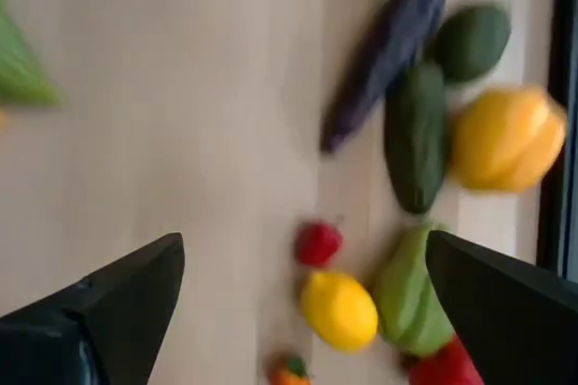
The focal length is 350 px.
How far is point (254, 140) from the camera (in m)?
0.27
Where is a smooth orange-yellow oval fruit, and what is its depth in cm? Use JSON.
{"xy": [508, 135], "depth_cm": 25.6}
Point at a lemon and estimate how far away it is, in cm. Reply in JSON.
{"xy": [337, 304], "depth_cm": 24.8}
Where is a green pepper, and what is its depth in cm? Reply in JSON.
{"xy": [415, 327], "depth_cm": 25.8}
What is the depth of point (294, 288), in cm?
28.8
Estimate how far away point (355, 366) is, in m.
0.31
